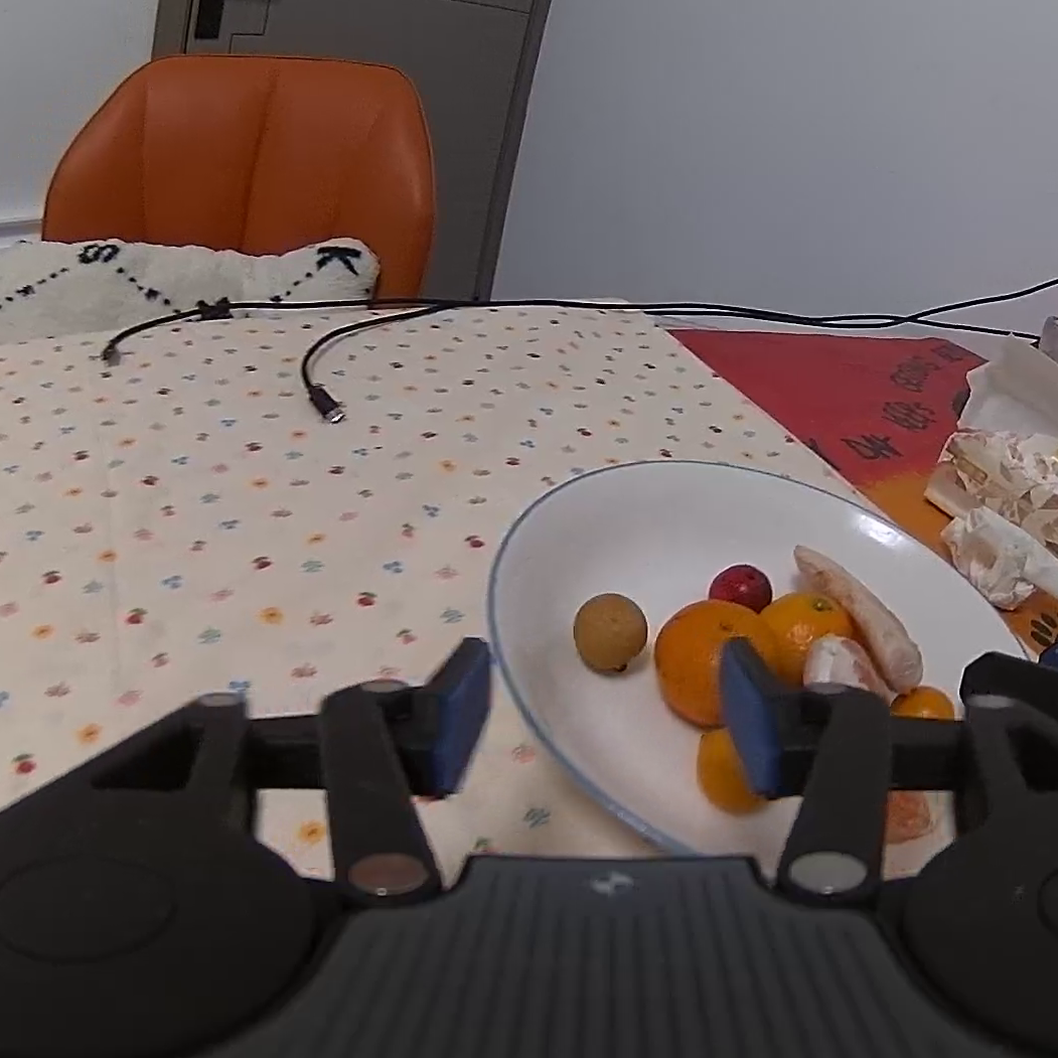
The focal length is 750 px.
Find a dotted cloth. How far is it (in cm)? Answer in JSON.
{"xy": [53, 548], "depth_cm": 23.5}
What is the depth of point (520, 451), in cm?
37.8
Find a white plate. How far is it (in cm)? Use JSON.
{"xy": [652, 534], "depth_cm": 30.3}
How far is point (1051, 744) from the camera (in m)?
0.081
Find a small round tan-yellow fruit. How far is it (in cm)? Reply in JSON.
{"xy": [607, 629], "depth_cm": 24.4}
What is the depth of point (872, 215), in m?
0.927
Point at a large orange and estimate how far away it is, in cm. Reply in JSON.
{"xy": [692, 638], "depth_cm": 23.1}
